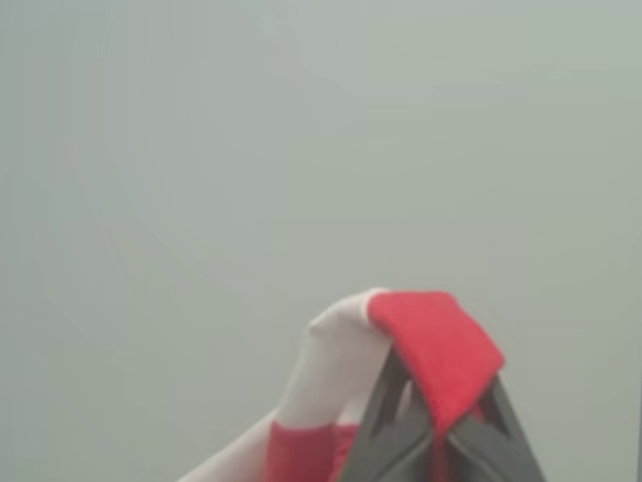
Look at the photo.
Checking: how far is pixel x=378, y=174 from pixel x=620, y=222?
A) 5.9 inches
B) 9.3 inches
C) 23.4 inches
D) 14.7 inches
B
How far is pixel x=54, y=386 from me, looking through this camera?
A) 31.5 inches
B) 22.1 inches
B
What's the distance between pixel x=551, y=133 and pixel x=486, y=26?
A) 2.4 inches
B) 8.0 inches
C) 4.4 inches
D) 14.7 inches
C
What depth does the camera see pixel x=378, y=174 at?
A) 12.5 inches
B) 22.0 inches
B
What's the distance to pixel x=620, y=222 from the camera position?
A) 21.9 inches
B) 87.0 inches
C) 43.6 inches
A
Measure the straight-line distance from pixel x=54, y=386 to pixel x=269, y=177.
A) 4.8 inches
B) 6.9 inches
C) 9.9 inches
C
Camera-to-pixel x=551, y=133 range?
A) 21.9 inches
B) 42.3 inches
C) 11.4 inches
A
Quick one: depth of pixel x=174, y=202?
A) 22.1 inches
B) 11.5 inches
A
